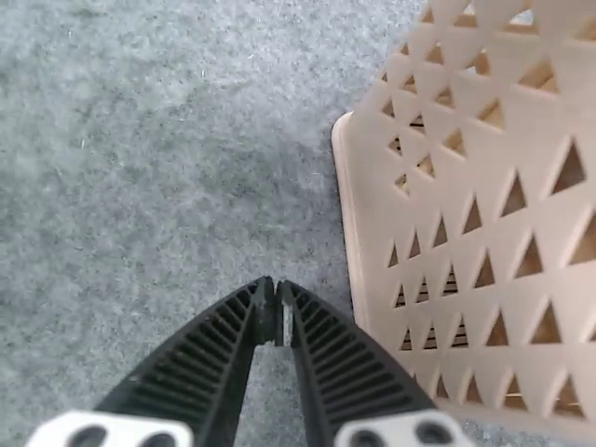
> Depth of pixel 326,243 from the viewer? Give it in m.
Roughly 0.194 m.
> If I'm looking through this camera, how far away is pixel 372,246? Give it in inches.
7.1 in from the camera.
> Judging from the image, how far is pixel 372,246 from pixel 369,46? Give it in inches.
Around 5.0 in.
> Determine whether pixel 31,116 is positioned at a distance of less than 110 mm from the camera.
No
